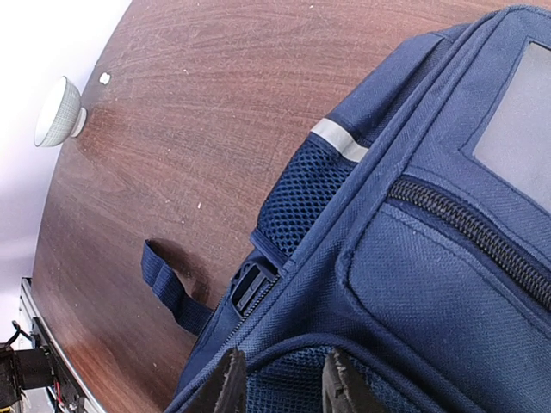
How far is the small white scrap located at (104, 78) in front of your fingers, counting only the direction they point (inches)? About 13.3 in.
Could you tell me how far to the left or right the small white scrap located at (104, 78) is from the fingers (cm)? It's 26.5 cm to the left.
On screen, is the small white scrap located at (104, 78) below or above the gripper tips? The small white scrap located at (104, 78) appears above the gripper tips in the image.
